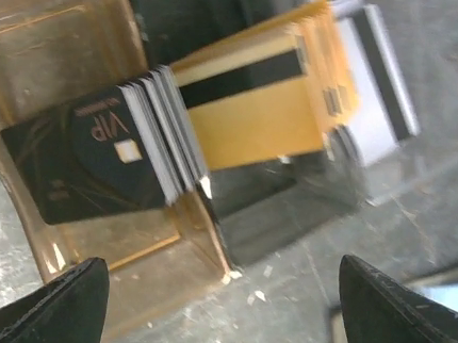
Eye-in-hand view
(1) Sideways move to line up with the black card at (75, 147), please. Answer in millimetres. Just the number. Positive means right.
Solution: -67
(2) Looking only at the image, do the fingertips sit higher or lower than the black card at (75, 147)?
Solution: lower
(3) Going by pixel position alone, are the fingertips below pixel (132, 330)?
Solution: no
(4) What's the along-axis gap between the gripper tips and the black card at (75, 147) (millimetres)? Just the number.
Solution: 75
